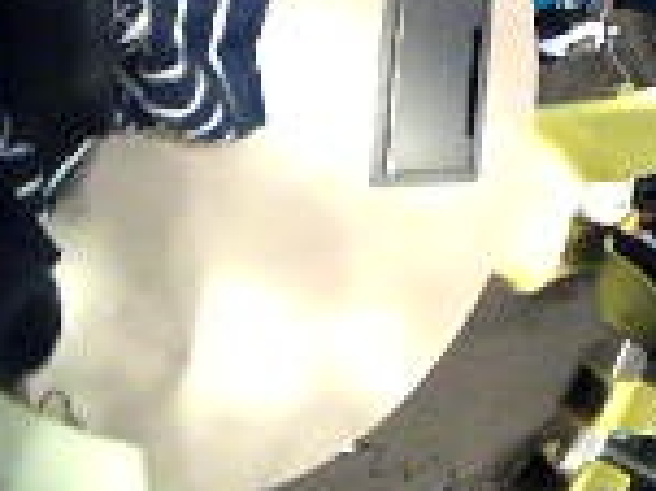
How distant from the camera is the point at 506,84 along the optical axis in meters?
0.308

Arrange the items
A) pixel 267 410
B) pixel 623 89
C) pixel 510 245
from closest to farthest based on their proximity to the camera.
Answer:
pixel 267 410, pixel 510 245, pixel 623 89

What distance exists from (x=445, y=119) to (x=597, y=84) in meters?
1.882

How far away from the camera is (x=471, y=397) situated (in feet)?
5.388

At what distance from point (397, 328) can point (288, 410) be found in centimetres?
14.5

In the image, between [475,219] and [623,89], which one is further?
[623,89]

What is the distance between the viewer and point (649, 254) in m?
0.904

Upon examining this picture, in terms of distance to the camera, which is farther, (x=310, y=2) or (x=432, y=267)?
(x=432, y=267)

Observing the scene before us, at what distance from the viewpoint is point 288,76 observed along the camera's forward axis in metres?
0.247

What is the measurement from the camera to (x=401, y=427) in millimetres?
1520

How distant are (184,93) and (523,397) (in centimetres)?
238.1

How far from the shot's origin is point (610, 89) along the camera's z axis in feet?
4.359

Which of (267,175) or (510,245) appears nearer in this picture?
(267,175)

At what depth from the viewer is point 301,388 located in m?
0.348

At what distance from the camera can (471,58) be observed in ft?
0.926

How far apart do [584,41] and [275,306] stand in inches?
25.54

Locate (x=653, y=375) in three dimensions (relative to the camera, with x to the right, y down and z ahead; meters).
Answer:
(3.693, 2.022, 2.707)

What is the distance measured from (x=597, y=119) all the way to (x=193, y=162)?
72.2 cm

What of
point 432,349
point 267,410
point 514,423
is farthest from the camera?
point 514,423

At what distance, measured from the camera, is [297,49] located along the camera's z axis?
0.240 m

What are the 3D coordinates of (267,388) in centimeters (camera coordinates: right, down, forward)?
(-6.6, 13.9, 33.5)

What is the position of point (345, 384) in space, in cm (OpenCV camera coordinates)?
(1.0, 15.0, 36.5)

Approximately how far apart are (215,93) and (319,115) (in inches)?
3.59
